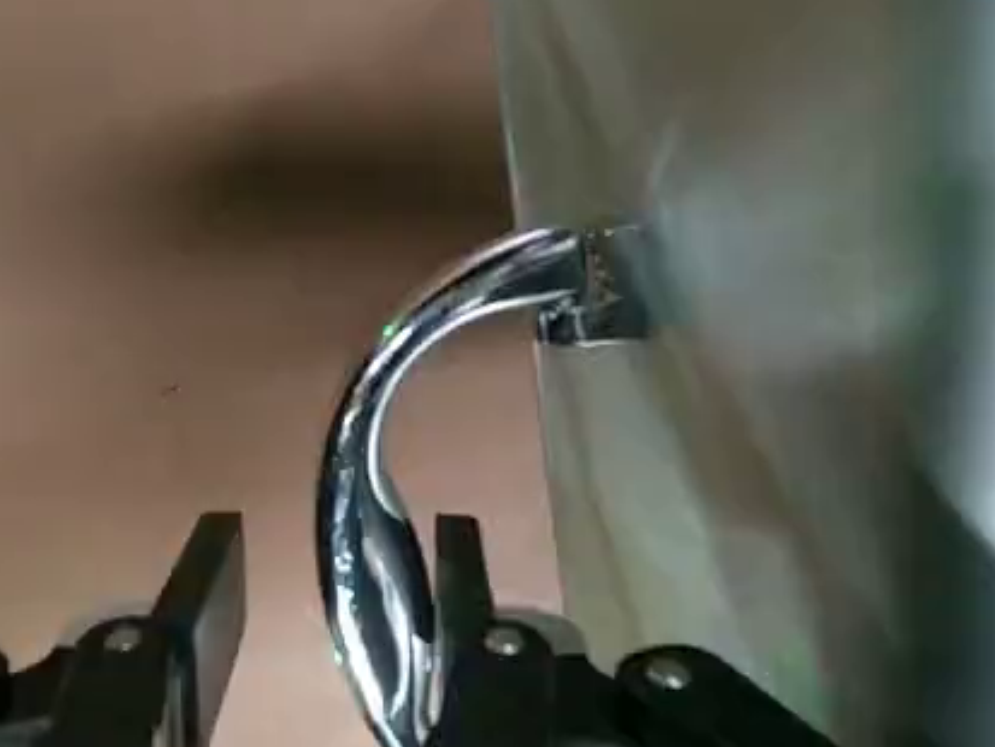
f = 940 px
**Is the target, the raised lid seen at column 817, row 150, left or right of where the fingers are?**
Right

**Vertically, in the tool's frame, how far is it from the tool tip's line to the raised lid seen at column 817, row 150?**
Up: 2.7 inches

